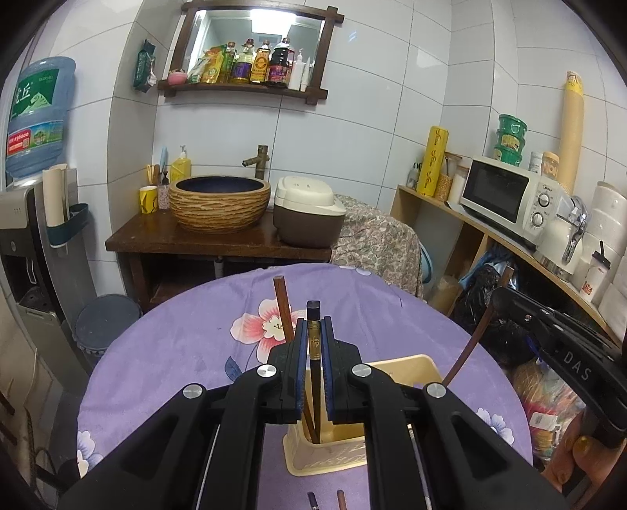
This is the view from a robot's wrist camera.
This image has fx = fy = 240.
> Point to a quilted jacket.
I can't tell, because I don't see any quilted jacket.
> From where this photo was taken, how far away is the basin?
I'd estimate 66.6 centimeters.
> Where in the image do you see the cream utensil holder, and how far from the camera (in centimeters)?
(325, 459), 16.4 centimeters
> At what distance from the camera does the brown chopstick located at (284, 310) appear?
Roughly 16.1 centimeters from the viewpoint.
